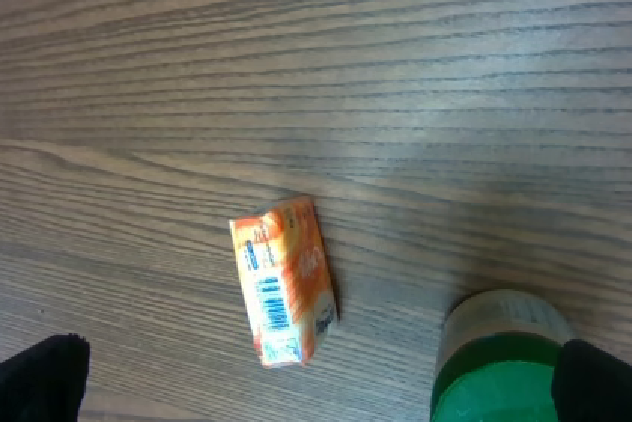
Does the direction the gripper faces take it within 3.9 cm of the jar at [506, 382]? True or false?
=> false
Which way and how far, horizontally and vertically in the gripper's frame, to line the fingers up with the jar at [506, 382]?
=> 6.3 cm to the right, 5.9 cm down
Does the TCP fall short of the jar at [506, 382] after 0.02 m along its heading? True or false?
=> true
